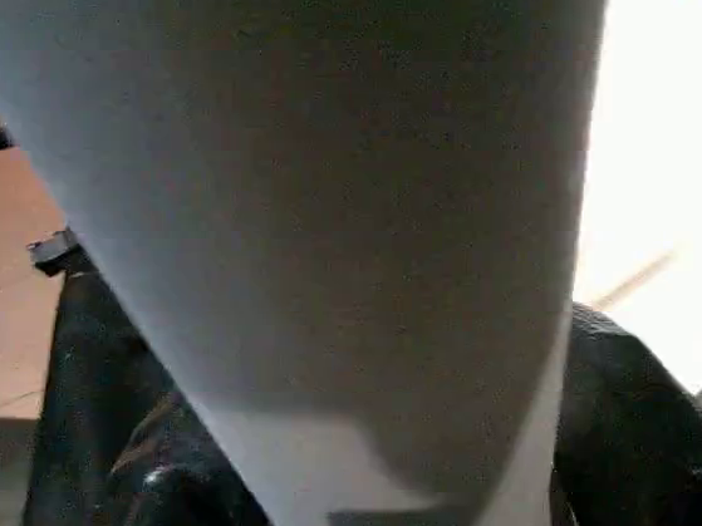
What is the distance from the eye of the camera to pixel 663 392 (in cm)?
6.8

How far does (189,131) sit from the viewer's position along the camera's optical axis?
0.036m

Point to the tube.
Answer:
[345, 222]

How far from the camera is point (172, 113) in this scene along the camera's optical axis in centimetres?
3.5

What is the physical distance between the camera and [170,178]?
3.8cm

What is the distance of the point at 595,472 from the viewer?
6.9 cm

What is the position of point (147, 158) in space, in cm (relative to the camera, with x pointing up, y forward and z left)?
(0.8, 3.7, 1.5)

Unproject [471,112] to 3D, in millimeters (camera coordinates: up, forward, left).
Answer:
(11, 37, -9)

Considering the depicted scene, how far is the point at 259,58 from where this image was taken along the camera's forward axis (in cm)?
3.4

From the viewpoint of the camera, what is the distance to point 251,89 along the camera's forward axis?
34 mm

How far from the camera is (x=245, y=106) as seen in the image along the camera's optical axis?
0.035m
